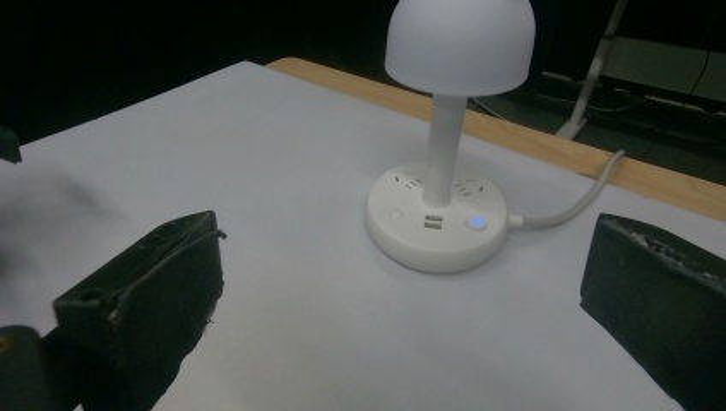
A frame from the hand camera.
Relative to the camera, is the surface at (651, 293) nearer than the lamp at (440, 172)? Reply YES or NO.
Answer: YES
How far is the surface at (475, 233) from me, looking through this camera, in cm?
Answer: Around 28.1 cm
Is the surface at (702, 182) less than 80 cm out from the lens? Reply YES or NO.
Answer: YES
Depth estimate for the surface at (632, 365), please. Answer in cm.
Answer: Around 23.4 cm
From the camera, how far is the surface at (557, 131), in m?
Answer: Around 1.518 m
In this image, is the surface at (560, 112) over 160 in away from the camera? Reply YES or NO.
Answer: NO
